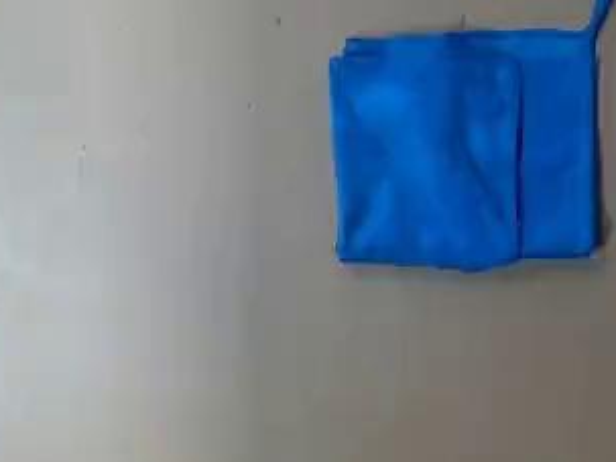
> From this vantage point, how far off is the dishcloth at pixel (x=470, y=149)?
49.9 centimeters
> How far away from the viewer does the point at (x=352, y=391) sit?
54.7 centimeters
> Depth estimate for the point at (x=116, y=385), please.
57.4 centimeters
> Find the distance between the dishcloth at pixel (x=470, y=149) and the point at (x=582, y=446).
22.2 centimeters
> camera to the point at (x=582, y=446) distance pls
52.7 centimeters
